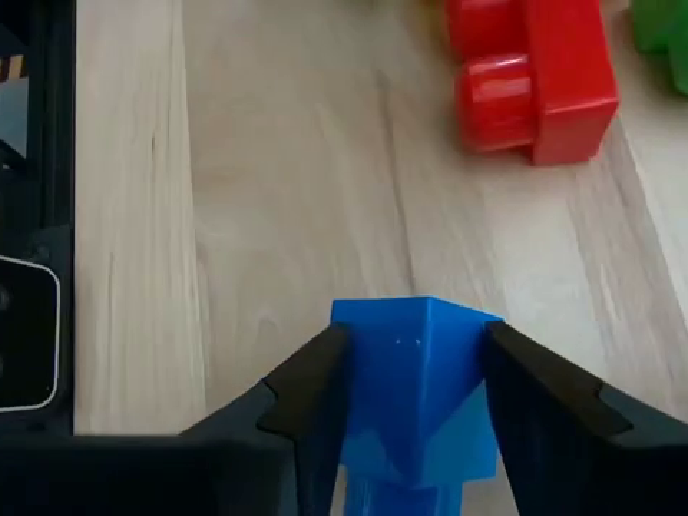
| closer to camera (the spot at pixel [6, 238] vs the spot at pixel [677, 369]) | the spot at pixel [677, 369] |
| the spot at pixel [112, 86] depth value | 0.140 m |
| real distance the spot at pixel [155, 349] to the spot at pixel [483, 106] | 0.105 m |
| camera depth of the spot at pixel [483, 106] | 0.114 m |
